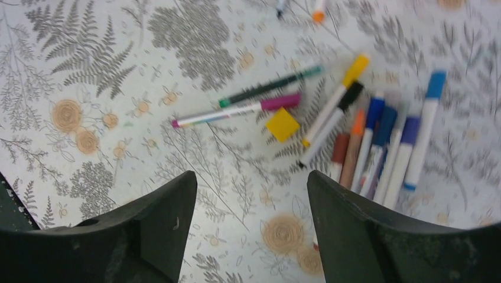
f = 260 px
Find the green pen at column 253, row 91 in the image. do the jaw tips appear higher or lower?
Lower.

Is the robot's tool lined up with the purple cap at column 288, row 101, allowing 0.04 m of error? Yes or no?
No.

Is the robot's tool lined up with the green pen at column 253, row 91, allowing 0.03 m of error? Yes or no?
No.

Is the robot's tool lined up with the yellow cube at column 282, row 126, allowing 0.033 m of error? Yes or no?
No.

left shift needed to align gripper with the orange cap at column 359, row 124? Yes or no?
No.

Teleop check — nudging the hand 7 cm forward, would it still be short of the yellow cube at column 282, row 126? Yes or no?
Yes.

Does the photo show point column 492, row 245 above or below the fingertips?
Below.

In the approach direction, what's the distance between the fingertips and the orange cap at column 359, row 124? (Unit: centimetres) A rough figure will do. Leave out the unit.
10

